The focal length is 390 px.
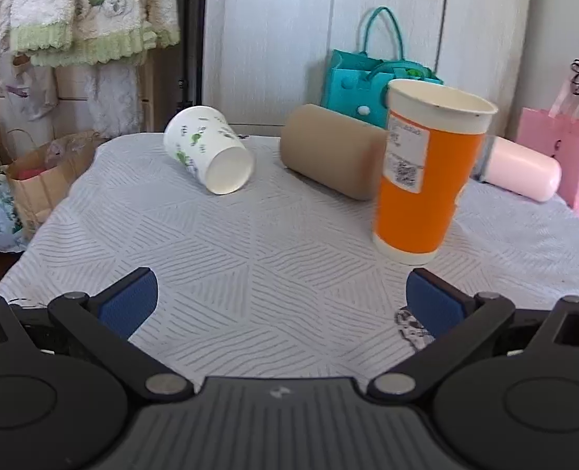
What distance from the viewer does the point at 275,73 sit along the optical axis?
1026mm

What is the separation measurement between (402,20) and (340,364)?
1067 millimetres

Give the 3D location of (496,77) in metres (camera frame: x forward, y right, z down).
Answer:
(1.111, 0.712, -0.509)

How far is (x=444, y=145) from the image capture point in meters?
0.245

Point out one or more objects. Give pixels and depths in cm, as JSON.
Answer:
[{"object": "brown cup", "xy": [330, 159], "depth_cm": 37.3}, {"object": "grey patterned tablecloth", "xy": [252, 255], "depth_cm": 30.3}, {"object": "orange paper cup", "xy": [424, 172], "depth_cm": 26.1}]

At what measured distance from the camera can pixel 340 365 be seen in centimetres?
22.2

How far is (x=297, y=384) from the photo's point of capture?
0.211 feet

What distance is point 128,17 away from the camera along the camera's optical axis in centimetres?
64.1

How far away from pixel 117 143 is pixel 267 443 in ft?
1.507

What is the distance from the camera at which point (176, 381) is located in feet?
0.213

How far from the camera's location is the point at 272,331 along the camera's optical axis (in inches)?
9.43

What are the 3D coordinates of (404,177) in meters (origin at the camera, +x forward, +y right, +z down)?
(0.273, 0.084, -0.040)

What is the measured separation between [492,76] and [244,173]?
3.711 feet

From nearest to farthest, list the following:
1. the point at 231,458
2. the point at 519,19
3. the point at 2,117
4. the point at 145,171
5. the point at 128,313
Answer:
the point at 231,458 < the point at 128,313 < the point at 145,171 < the point at 519,19 < the point at 2,117

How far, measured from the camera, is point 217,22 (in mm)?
922

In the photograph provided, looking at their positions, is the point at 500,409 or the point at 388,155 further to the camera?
the point at 388,155

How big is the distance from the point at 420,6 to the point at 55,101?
48.13 inches

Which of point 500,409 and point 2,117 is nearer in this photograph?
point 500,409
